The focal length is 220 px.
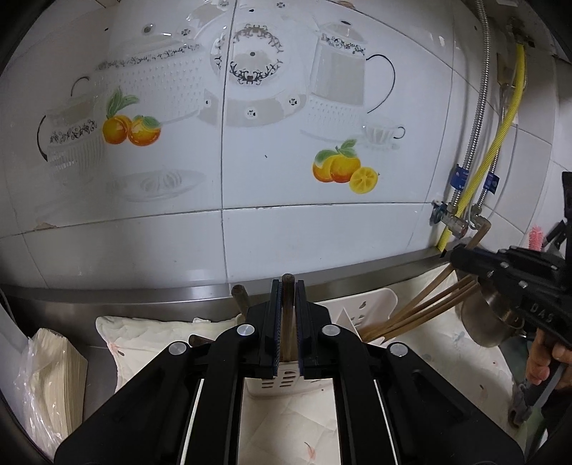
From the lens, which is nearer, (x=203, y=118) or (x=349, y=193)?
(x=203, y=118)

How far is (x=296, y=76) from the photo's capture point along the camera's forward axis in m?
0.176

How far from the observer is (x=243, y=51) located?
149 mm

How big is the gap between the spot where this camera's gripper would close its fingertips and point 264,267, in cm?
16.6

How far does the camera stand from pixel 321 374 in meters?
0.064

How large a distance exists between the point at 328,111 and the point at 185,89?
14.5cm

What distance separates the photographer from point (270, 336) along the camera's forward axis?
0.078m

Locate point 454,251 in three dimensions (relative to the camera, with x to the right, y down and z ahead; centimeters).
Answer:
(13.2, 1.6, 13.8)

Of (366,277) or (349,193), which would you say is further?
(366,277)

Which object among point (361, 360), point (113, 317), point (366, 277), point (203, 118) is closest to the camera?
point (361, 360)

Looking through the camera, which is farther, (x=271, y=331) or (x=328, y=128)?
(x=328, y=128)

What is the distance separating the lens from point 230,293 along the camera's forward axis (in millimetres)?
270

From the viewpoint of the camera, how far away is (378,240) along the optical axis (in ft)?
1.120

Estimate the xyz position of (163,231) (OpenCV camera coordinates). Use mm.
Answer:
(-140, 1, 219)

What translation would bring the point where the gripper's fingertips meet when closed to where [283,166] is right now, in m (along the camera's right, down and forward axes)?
(-0.005, -0.103, 0.095)

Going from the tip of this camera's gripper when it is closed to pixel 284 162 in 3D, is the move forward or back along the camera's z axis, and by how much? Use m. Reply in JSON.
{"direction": "forward", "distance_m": 0.093}

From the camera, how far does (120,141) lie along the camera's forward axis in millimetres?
153

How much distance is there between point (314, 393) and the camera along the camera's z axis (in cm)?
25.4

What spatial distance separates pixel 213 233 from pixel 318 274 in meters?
0.165

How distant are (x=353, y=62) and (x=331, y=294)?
1.038 feet

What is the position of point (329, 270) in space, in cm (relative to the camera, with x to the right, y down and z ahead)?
(6.4, 6.1, 33.1)

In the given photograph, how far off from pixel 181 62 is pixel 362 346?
238 millimetres

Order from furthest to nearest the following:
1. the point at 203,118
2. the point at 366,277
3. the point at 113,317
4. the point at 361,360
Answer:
the point at 366,277 → the point at 113,317 → the point at 203,118 → the point at 361,360

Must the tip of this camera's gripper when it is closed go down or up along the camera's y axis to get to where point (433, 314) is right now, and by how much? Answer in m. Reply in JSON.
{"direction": "down", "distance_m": 0.058}

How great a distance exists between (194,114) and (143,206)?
108mm

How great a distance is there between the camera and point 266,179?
0.228m

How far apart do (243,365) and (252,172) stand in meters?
0.188
